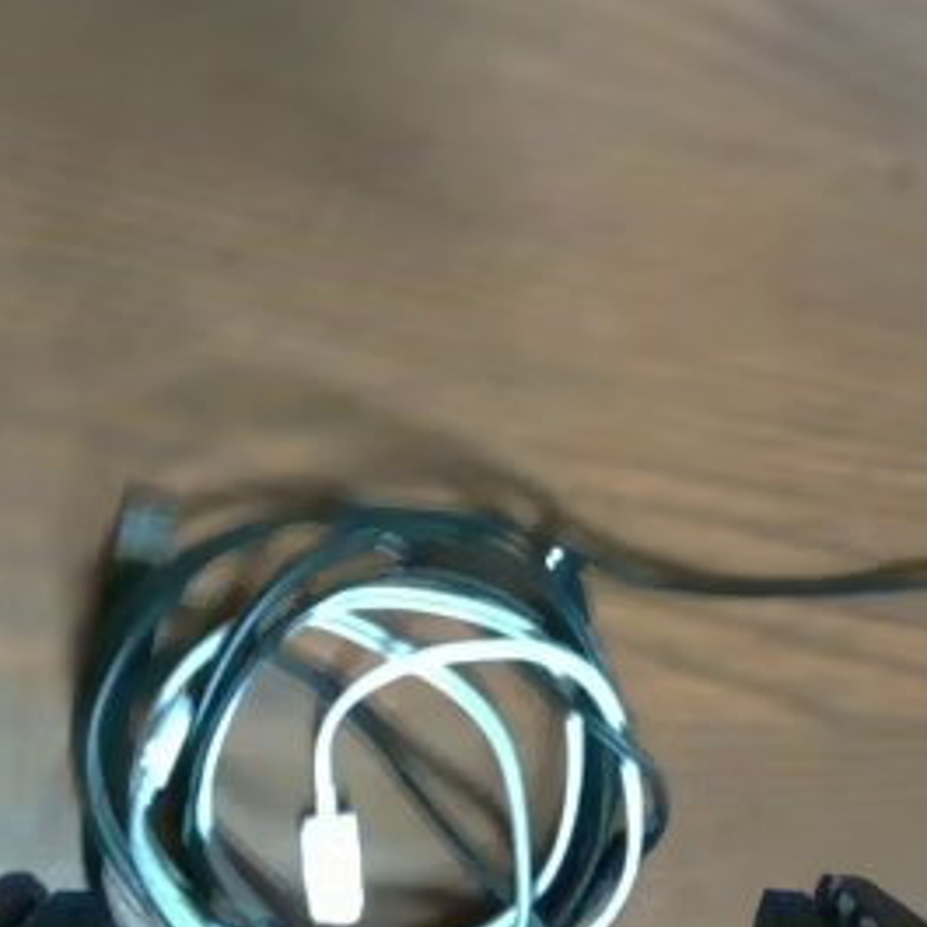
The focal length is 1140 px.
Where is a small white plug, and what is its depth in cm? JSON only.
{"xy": [334, 830], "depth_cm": 29.7}
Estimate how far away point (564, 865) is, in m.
0.31
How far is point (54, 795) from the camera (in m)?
0.28
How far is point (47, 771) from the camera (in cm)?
27.4
